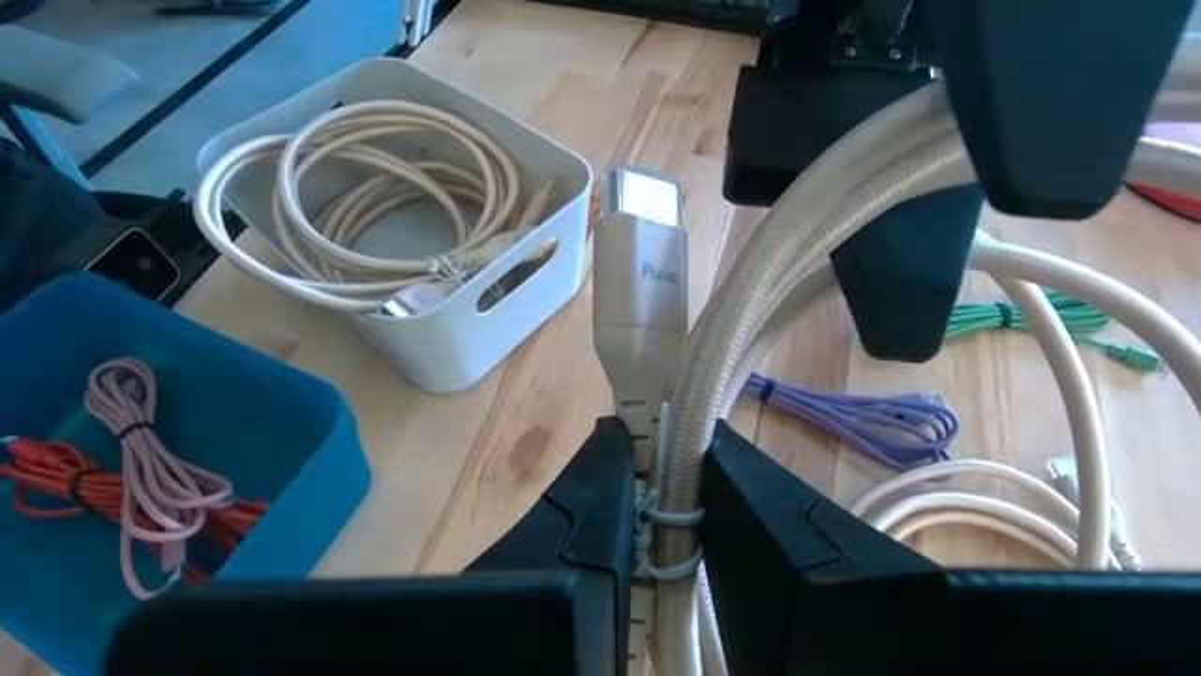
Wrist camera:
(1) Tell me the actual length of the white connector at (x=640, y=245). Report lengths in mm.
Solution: 50 millimetres.
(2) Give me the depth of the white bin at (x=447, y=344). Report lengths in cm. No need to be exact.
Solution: Close to 31 centimetres.
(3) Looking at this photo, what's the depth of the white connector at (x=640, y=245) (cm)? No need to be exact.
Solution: About 10 centimetres from the camera.
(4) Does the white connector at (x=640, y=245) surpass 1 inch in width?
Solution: no
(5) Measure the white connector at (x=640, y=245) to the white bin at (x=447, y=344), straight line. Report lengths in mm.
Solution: It comes to 226 millimetres.
